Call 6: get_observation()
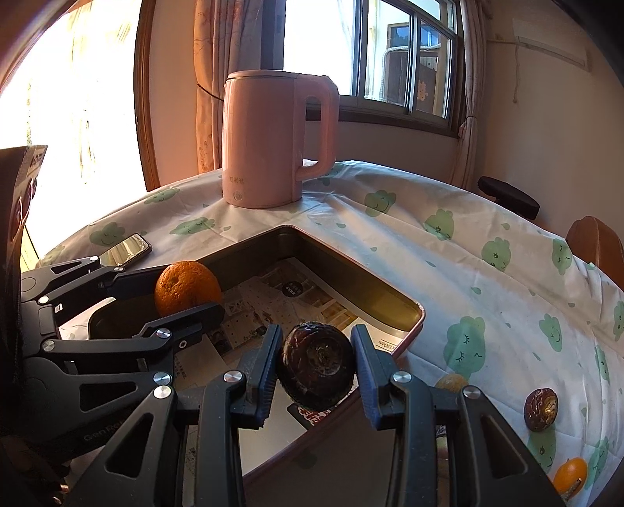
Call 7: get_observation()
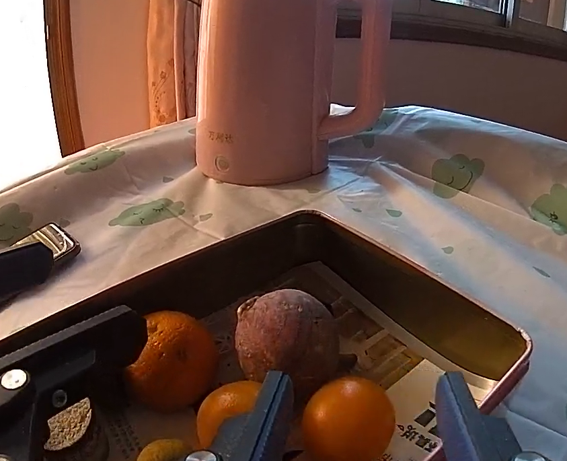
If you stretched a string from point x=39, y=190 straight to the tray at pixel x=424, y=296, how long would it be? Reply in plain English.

Measured point to point, point x=39, y=190 and the tray at pixel x=424, y=296 are 36.2 centimeters apart.

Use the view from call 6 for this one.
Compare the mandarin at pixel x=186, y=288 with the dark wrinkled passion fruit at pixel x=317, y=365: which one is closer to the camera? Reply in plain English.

Of the mandarin at pixel x=186, y=288 and the dark wrinkled passion fruit at pixel x=317, y=365, the one in front from the camera's view is the dark wrinkled passion fruit.

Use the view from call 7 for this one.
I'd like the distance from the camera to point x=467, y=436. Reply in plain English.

From the lens, point x=467, y=436 is about 7.7 centimeters away.

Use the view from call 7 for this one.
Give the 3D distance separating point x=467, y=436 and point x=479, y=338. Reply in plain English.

Measured point to point, point x=467, y=436 and point x=479, y=338 are 9.8 centimeters apart.

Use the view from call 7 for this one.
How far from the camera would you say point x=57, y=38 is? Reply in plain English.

Looking through the camera, point x=57, y=38 is about 82.2 centimeters away.

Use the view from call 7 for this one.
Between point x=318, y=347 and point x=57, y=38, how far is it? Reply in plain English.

A straight line from point x=57, y=38 to point x=318, y=347 would be 102.4 centimeters long.

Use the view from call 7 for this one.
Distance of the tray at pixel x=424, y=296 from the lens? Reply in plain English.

The range from the camera to the tray at pixel x=424, y=296 is 18.7 centimeters.

